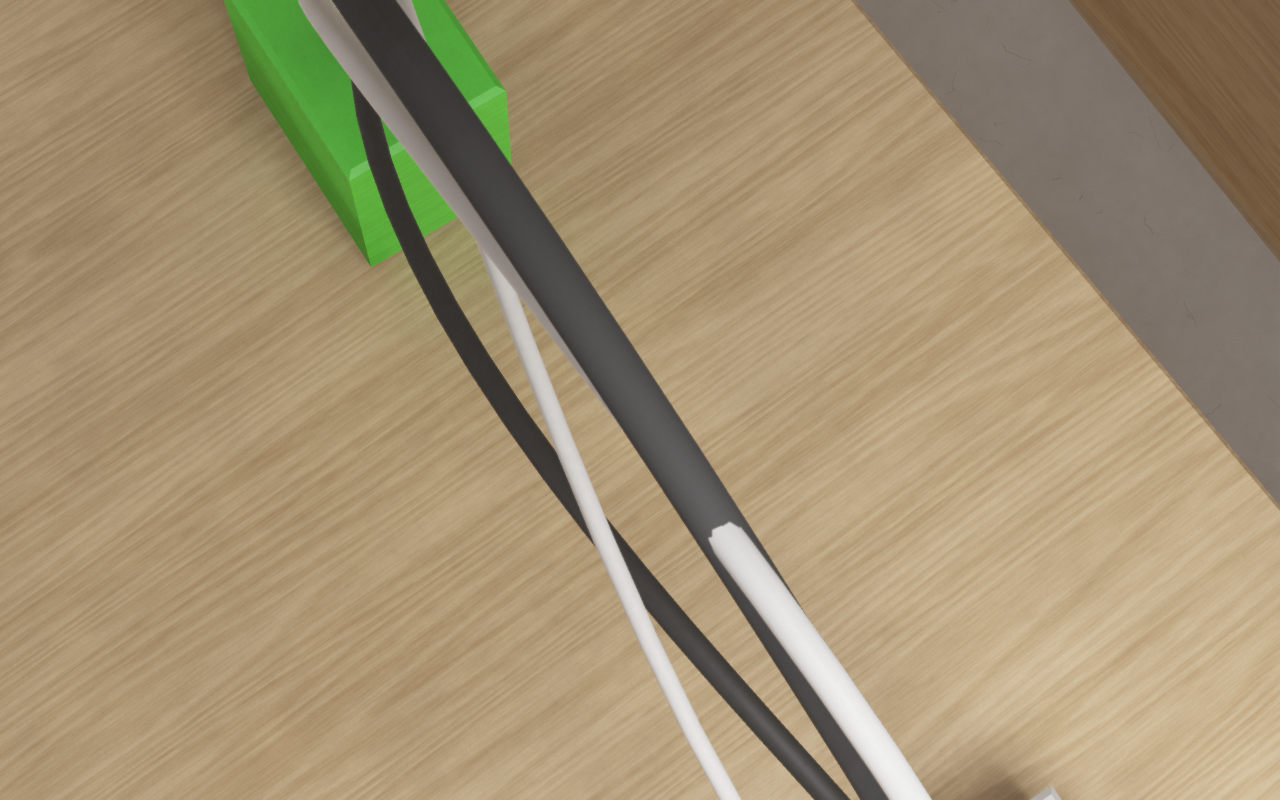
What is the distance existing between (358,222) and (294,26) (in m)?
0.06

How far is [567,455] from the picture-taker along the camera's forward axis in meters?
0.47

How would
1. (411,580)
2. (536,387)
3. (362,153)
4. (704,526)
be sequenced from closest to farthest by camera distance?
(704,526) < (536,387) < (362,153) < (411,580)

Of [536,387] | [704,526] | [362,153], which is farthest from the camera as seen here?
[362,153]

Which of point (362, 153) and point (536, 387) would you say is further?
point (362, 153)

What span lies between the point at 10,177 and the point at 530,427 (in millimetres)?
259

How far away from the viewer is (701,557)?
27.43 inches

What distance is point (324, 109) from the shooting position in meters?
0.65

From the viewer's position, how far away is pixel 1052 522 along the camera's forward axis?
0.70 meters

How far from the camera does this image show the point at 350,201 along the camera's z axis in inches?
26.49

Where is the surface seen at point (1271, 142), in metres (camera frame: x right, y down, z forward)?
(0.375, -0.153, 1.382)

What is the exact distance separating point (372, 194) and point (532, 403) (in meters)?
0.09

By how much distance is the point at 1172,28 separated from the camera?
140.1cm

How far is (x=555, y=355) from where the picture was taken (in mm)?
714

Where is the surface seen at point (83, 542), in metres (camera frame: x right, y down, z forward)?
(-0.166, 0.043, 0.694)

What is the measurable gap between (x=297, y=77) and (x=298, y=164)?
0.08 meters

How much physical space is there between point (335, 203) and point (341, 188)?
3.5cm

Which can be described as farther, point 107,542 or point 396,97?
point 107,542

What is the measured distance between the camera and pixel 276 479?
0.70 m

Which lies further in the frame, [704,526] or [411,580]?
[411,580]

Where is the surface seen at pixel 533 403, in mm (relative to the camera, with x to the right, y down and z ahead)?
(-32, 1, 709)

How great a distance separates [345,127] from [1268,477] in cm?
82.3

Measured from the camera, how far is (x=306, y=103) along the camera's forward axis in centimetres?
65.5
